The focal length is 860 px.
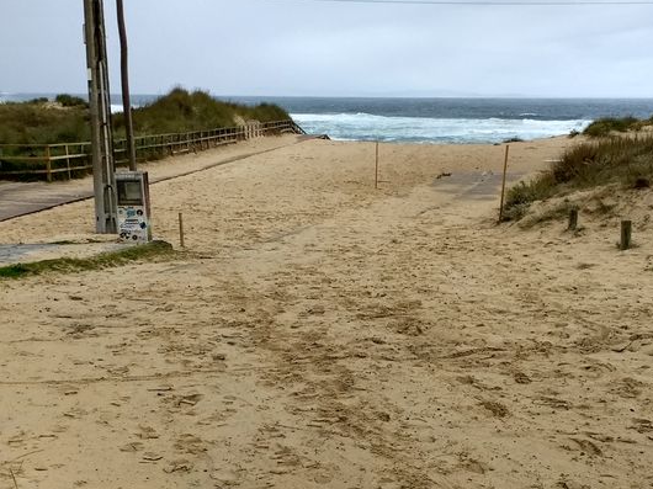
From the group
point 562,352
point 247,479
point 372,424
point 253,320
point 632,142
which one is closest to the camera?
point 247,479

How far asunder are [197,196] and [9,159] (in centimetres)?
582

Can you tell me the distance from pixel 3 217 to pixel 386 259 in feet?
29.1

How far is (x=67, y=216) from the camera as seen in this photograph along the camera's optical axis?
18.6 m

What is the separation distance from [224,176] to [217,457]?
21995 millimetres

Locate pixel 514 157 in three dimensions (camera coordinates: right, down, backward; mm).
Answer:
(7155, -3300, -32564)

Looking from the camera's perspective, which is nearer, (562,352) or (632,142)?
(562,352)

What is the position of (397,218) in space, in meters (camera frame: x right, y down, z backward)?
(1.55, -0.55, -18.62)

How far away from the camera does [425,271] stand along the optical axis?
12089 millimetres

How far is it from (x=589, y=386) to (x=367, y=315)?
3224 mm

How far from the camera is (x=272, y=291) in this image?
10880 mm

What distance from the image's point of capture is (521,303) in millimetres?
9729

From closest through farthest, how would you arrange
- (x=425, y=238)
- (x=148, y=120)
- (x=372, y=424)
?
(x=372, y=424) → (x=425, y=238) → (x=148, y=120)

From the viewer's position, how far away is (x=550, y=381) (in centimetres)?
690

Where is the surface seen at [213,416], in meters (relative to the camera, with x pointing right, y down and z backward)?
(-0.83, 1.28, -6.31)

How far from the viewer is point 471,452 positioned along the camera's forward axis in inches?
221

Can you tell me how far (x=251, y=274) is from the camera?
1211 cm

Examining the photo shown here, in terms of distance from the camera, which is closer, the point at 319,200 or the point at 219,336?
the point at 219,336

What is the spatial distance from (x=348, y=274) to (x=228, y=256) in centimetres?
244

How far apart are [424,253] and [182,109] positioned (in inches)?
1304

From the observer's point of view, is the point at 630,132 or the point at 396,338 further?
the point at 630,132

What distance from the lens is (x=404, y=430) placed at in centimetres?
605

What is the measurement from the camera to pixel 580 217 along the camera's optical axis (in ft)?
48.6
